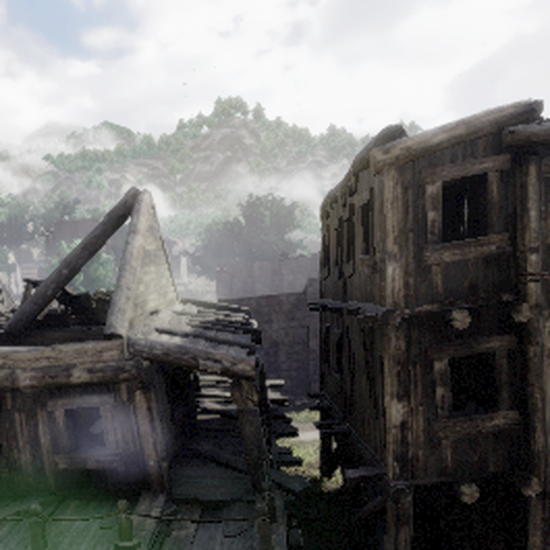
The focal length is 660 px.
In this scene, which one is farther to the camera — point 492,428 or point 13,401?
point 13,401

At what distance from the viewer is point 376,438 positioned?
12.6 m

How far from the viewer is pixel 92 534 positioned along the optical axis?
10654mm

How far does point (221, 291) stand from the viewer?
173 feet

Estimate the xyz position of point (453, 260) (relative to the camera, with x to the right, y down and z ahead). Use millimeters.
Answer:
(2738, -149, 11518)

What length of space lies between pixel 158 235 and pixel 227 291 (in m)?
35.3

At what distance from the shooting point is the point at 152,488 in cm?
1215

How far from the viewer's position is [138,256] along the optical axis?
46.9 ft

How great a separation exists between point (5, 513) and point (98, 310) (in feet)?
22.3

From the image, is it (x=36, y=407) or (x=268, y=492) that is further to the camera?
(x=36, y=407)

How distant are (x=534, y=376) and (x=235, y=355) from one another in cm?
489

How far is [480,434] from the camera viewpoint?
447 inches

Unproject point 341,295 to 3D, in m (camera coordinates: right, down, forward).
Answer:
(1.49, 0.60, 16.90)

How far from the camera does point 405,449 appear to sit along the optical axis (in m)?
11.2

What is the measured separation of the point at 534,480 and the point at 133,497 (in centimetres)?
686

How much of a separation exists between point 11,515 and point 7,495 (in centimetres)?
115

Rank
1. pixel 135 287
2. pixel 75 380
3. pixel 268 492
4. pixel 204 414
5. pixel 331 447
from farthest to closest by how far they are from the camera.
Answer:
pixel 331 447
pixel 204 414
pixel 135 287
pixel 75 380
pixel 268 492

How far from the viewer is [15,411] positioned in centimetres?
1227

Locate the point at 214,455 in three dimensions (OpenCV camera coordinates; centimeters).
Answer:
(-138, 409, 1458)

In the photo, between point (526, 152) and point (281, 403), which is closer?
point (526, 152)

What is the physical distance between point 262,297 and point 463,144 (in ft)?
74.0

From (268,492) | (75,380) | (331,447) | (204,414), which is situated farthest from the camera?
(331,447)

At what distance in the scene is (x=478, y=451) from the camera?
11.4 metres
